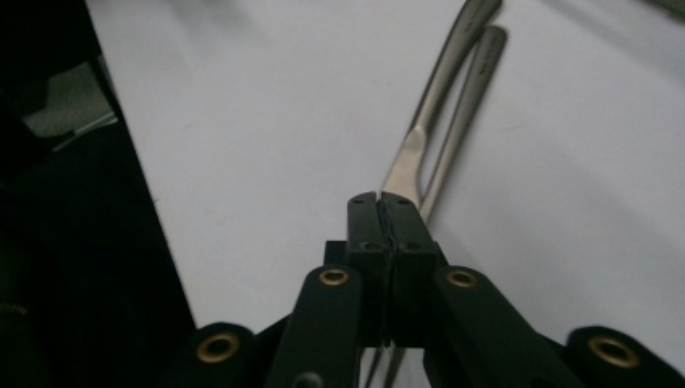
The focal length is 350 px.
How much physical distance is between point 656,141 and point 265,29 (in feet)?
0.699

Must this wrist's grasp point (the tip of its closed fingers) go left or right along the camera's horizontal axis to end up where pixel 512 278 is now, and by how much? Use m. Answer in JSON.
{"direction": "right", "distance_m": 0.054}

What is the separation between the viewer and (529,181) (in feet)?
0.475

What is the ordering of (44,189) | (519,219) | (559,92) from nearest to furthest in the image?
(519,219), (559,92), (44,189)

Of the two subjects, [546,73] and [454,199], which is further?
[546,73]

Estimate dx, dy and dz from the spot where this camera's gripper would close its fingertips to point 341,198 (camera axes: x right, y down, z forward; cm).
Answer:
(-0.9, -0.5, 4.5)

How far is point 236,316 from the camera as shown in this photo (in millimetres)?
141

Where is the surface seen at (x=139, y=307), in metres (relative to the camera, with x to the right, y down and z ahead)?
(-0.128, 0.072, 0.221)

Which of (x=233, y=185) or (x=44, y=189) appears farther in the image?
(x=44, y=189)

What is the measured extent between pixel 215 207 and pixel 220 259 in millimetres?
27

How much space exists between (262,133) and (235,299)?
3.37 inches

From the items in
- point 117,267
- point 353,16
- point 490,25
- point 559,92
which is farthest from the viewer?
point 117,267

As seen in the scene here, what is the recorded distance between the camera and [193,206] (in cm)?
17.1

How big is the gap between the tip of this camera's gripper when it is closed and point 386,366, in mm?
52

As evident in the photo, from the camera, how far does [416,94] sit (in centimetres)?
17.7

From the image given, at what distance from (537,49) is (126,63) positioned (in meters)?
0.253

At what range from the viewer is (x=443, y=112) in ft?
0.551

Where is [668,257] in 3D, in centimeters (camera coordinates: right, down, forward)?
(11.4, 2.2, 12.2)

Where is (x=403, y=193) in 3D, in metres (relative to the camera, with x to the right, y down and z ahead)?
(0.026, 0.000, 0.152)

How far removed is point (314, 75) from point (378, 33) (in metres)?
0.046

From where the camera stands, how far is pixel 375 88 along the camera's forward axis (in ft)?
0.604

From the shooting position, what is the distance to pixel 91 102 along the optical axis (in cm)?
114.7

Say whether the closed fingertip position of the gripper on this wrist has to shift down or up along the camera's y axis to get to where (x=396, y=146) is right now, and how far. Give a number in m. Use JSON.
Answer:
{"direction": "up", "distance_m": 0.029}

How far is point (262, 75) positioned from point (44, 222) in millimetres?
195

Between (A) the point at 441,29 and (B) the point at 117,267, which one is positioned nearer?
(A) the point at 441,29

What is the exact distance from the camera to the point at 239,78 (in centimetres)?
20.8

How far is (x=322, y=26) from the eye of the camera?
21.5cm
